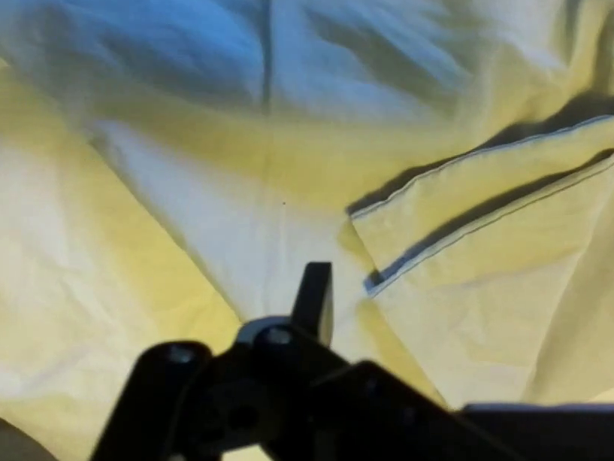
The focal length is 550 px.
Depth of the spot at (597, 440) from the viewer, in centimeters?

It's 8.4 cm away.

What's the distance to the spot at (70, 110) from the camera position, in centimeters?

Depth: 24.8 cm.

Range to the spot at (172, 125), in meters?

About 0.254 m from the camera.

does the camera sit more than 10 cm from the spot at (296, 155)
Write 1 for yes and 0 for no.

1

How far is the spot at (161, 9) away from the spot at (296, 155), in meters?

The distance is about 0.083 m.

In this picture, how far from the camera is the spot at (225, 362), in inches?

Its depth is about 4.6 in.

